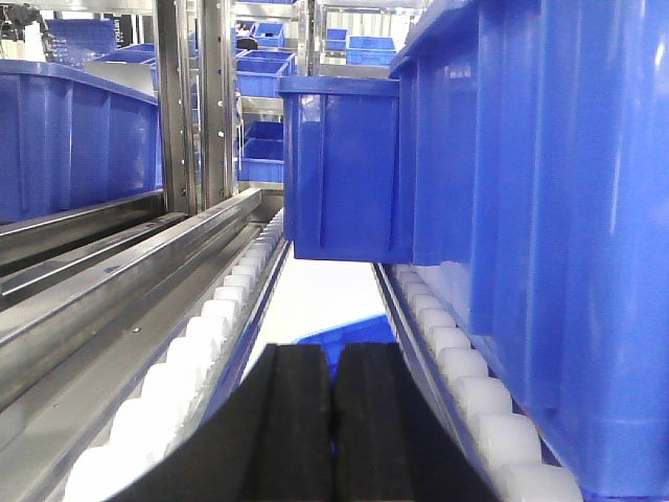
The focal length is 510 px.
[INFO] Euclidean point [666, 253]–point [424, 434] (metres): 0.11
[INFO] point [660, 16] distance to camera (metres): 0.14
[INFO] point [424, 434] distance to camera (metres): 0.08
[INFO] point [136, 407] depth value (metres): 0.27
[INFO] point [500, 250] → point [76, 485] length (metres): 0.21
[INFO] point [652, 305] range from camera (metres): 0.16
